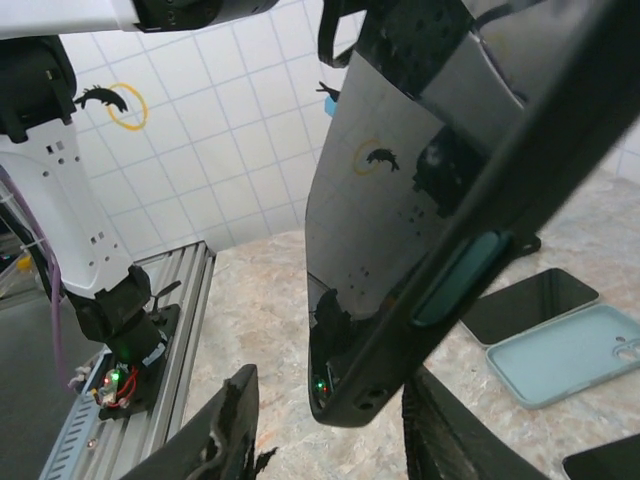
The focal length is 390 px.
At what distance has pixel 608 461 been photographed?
29.4 cm

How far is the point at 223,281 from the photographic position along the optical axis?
0.677 metres

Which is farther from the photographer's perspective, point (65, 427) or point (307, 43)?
point (307, 43)

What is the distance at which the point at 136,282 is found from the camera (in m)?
0.497

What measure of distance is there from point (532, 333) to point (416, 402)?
0.394 m

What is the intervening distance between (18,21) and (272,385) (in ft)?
1.290

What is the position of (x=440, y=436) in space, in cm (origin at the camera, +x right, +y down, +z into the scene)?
(2.0, 3.3, 6.5)

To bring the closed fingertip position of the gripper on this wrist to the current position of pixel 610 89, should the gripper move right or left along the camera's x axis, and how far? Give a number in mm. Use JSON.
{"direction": "right", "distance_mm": 27}

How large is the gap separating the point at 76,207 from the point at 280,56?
44.0 centimetres

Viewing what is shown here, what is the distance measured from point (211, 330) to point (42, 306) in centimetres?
45.1

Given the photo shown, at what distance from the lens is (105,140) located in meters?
0.707

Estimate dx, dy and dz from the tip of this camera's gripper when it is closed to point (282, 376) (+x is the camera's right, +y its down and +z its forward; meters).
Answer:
(-0.051, 0.125, 0.365)

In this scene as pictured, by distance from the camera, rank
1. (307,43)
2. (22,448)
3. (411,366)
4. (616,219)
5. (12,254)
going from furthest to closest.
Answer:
(12,254)
(307,43)
(616,219)
(22,448)
(411,366)

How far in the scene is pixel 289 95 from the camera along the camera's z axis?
2.344 ft

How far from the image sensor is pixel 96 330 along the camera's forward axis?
46.9cm

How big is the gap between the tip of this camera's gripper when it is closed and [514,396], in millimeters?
337

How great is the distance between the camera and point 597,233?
528mm

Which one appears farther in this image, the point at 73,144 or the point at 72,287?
the point at 72,287

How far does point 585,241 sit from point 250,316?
18.68 inches

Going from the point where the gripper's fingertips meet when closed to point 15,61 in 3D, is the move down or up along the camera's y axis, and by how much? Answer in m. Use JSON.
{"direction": "up", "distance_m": 0.180}

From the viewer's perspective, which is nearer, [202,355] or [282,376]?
[282,376]

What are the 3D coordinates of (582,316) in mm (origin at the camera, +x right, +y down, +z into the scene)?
(276, 81, 414)

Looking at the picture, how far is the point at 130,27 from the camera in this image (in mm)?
213

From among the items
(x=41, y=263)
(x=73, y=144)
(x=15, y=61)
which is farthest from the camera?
(x=41, y=263)

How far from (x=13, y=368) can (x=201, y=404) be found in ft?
1.287

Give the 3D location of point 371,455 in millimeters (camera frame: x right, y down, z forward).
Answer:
(43, 195, 352)

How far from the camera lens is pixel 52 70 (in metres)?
0.339
